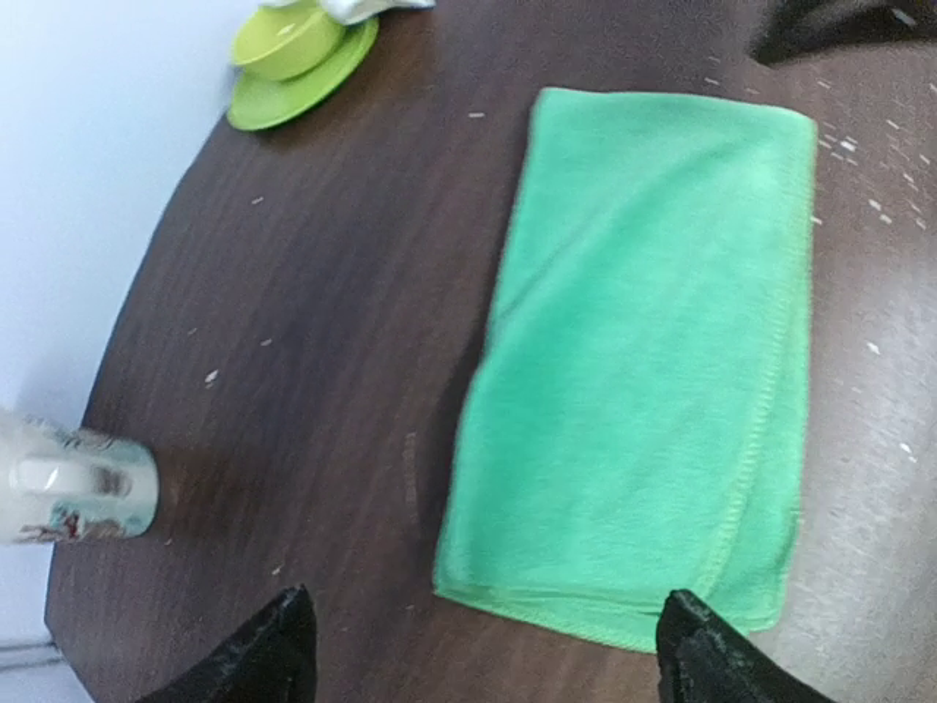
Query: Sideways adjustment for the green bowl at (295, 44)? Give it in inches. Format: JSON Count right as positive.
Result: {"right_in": -5.8}
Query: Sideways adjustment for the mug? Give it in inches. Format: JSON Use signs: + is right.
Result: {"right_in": -10.1}
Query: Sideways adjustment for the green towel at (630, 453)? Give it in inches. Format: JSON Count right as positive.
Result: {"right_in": 2.4}
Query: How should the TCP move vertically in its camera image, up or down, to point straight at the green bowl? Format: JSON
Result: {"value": "up"}
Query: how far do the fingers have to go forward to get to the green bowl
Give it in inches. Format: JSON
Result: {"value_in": 12.5}
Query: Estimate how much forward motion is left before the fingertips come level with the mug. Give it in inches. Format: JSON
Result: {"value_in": 4.7}
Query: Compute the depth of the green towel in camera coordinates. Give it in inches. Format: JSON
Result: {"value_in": 8.0}
